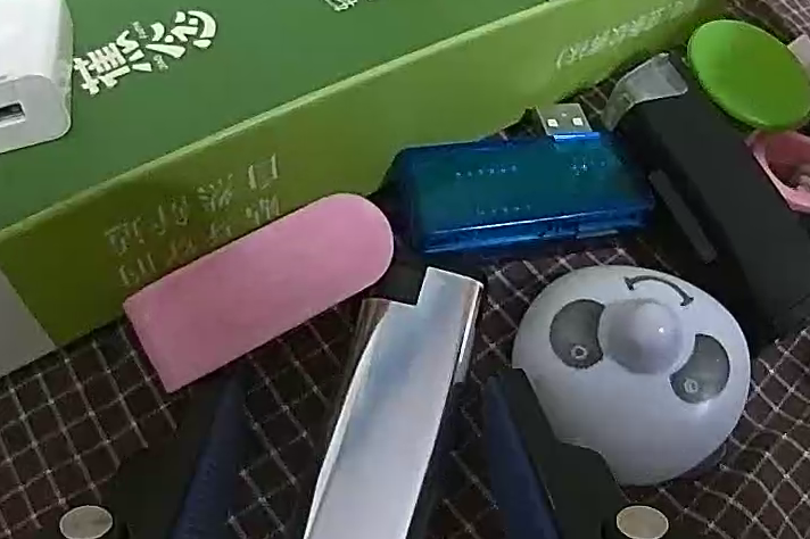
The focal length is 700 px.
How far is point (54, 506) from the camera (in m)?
0.11
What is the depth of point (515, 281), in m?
0.14
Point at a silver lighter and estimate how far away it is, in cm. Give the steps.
Location: (358, 527)
Edges: (324, 449), (437, 484)
Size in pixels = √((437 − 324)² + (484 − 449)²) = 118 px
Real size ≈ 1.9 cm
Distance = focal length × real size ÷ size in pixels = 700 × 1.9 ÷ 118 = 11.3 cm
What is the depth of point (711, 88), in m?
0.14
